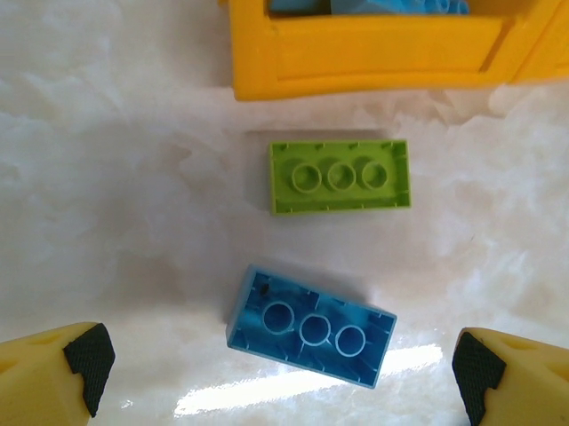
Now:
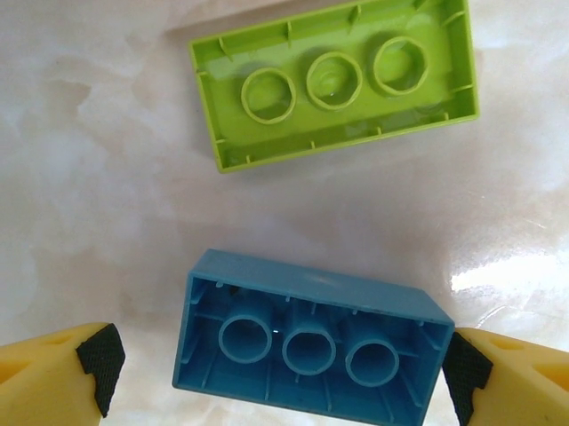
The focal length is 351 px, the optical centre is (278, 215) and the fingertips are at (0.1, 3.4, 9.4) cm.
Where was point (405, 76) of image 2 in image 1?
[374, 181]
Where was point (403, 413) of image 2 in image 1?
[365, 376]
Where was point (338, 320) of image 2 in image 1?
[330, 312]
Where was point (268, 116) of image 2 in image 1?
[304, 188]
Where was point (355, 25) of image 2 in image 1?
[353, 150]
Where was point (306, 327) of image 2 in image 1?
[315, 313]
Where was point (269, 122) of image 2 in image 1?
[305, 192]
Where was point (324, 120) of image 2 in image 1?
[331, 196]
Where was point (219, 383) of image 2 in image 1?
[256, 348]
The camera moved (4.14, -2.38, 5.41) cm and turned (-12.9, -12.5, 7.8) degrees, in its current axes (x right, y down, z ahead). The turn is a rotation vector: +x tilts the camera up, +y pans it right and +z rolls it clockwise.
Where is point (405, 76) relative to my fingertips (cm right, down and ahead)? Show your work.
Match in image 1: (374, 181)
Lens distortion: small
With the camera's turn undone = (374, 181) rotated by (12.9, 12.5, -7.8) degrees = (459, 70)
Shift in x = 459 - 405 = 54 px
Pixels from centre = 459 - 278 = 181 px
Depth = (focal length * move right - pixels from centre * move ahead) / shift = (351 * 4.14 - 181 * 5.41) / 54 = (1453.14 - 979.21) / 54 = 473.93 / 54 = 8.8 cm
Right of the camera = (x - centre x) * depth / focal length = (405 - 278) * 8.8 / 351 = 3.2 cm
Down from the camera = (y - centre y) * depth / focal length = (76 - 215) * 8.8 / 351 = -3.5 cm
From the fingertips = (right, down, depth) - fingertips = (3.2, -3.5, 8.8) - (0.1, 3.4, 9.4) = (3.1, -6.9, -0.6) cm
Between the fingers? no
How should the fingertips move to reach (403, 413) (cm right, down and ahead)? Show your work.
Match in image 1: (365, 376)
Lens distortion: small
With the camera's turn undone = (365, 376) rotated by (12.9, 12.5, -7.8) degrees = (459, 279)
Shift in y = 279 - 413 = -134 px
Pixels from centre = 279 - 215 = 64 px
Depth = (focal length * move down - pixels from centre * move ahead) / shift = (351 * (-2.38) - 64 * 5.41) / (-134) = (-835.38 - 346.24) / (-134) = -1181.62 / (-134) = 8.8 cm
Right of the camera = (x - centre x) * depth / focal length = (403 - 278) * 8.8 / 351 = 3.1 cm
Down from the camera = (y - centre y) * depth / focal length = (413 - 215) * 8.8 / 351 = 5.0 cm
From the fingertips = (right, down, depth) - fingertips = (3.1, 5.0, 8.8) - (0.1, 3.4, 9.4) = (3.0, 1.6, -0.6) cm
Between the fingers? maybe
